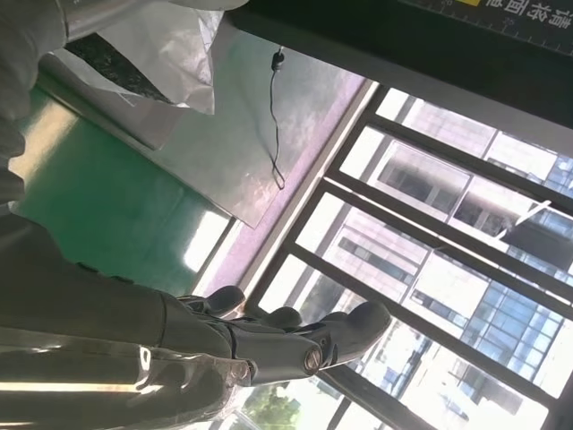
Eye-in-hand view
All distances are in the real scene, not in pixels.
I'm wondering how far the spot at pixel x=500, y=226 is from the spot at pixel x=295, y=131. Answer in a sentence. The Euclidean distance from the spot at pixel x=295, y=131 to the spot at pixel x=500, y=226 measures 2843mm.
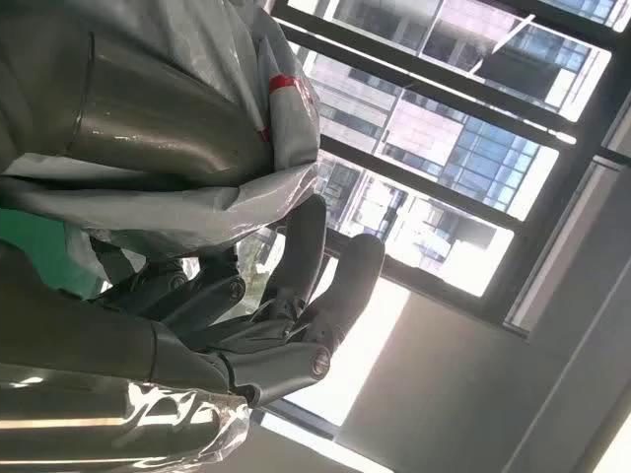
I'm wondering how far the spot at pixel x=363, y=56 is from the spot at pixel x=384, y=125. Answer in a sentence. The Euclidean distance from the spot at pixel x=384, y=125 to the spot at pixel x=363, y=56 measures 459mm.
